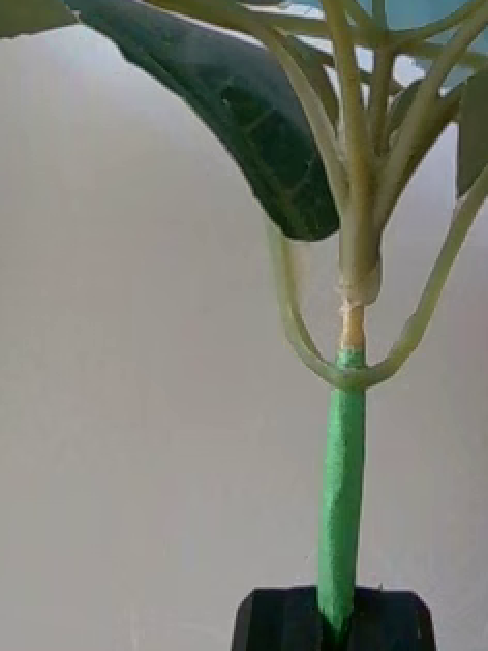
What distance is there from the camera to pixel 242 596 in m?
0.200

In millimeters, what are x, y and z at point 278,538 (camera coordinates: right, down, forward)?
(8, 49, 198)

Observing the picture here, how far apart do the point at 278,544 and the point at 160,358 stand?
51 millimetres

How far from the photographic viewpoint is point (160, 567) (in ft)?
0.666

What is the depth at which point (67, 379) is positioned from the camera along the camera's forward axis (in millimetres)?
203

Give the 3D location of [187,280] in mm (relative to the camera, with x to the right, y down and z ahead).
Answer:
(-13, -11, 197)

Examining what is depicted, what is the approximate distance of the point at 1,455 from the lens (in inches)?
8.16

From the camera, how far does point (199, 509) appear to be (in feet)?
0.657

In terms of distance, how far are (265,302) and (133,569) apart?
7.0 cm

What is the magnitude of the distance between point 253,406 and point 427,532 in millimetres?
50

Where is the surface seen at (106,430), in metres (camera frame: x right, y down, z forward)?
(-0.032, 0.024, 0.203)

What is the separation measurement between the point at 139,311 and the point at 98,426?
29 mm

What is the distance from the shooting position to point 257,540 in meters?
0.199

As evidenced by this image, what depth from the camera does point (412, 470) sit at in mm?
191

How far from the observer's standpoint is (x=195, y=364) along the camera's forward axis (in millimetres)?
198

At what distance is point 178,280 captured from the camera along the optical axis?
7.75 inches

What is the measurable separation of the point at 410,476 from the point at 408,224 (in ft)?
0.192
